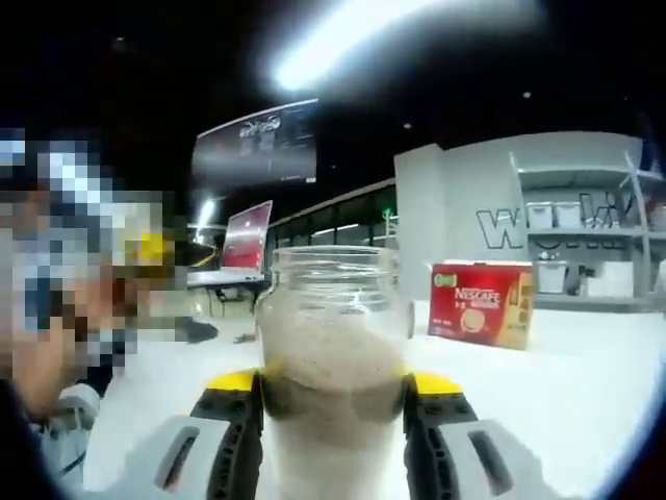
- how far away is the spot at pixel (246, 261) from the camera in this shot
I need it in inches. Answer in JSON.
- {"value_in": 27.1}
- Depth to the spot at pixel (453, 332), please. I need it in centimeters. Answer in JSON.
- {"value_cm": 41.9}
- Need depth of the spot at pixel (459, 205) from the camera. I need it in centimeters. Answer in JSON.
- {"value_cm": 231.0}
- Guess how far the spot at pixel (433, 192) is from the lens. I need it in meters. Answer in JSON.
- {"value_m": 2.383}
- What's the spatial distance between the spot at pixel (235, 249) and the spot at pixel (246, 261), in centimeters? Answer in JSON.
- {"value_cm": 10.9}
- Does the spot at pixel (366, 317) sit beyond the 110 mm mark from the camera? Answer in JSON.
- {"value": false}
